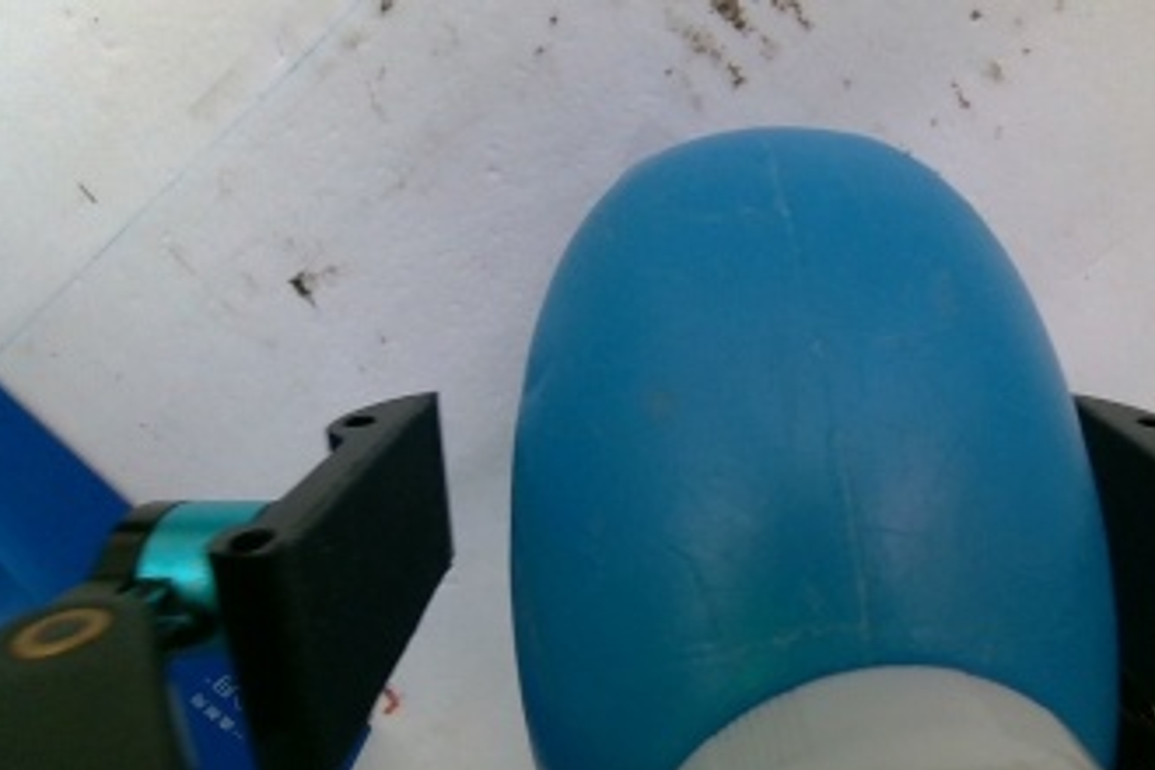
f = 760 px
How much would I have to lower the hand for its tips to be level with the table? Roughly 10.9 centimeters
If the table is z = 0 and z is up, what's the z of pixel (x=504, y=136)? Roughly 0.0 centimeters
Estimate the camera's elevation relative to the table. Roughly 21.4 centimeters
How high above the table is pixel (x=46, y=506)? Roughly 2.3 centimeters
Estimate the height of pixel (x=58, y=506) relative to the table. Roughly 2.1 centimeters
